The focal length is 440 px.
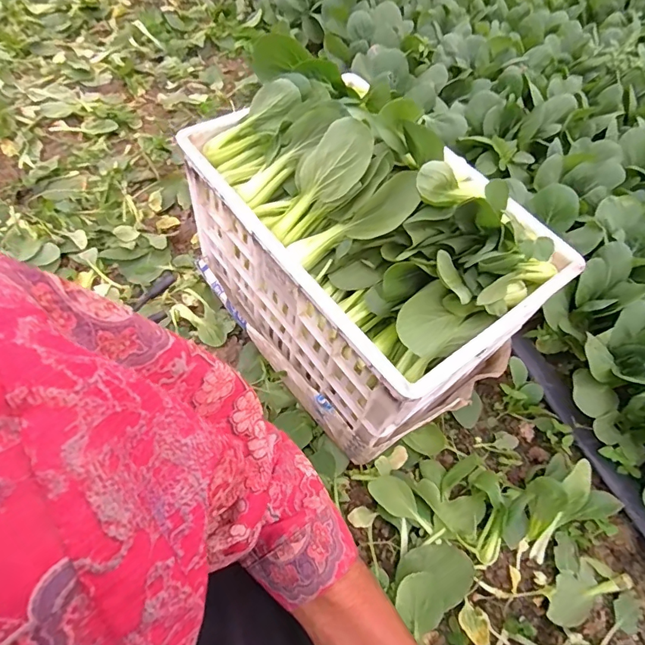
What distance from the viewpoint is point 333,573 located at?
28.1cm

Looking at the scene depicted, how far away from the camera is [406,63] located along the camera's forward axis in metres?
1.093

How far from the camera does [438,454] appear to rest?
0.749 m

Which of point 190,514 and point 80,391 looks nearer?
point 80,391

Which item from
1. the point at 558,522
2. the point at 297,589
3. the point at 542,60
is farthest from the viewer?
the point at 542,60

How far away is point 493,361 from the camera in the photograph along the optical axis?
2.550 feet

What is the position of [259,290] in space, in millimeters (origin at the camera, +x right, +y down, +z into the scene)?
(-99, -50, 694)

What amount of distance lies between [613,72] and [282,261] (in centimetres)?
114.7

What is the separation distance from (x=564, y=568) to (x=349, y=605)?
55.2cm

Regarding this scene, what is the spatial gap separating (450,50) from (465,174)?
0.767 m

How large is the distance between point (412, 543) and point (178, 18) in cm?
157.8

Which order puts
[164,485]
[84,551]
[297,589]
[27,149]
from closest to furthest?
[84,551], [164,485], [297,589], [27,149]

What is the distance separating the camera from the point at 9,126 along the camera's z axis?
104.8cm

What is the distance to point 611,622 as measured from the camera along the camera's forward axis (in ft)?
2.120

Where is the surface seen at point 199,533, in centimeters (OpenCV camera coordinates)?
(-3.4, 5.8, 12.2)

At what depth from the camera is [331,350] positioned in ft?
1.895

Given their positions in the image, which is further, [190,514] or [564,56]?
[564,56]

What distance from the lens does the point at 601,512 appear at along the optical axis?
65.1 centimetres

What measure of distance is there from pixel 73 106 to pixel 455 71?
0.968 m

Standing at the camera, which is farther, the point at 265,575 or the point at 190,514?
the point at 265,575

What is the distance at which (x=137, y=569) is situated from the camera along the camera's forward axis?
0.101 meters

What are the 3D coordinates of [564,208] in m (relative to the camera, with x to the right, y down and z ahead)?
(0.473, -0.222, 0.867)

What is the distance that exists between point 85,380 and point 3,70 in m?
1.485
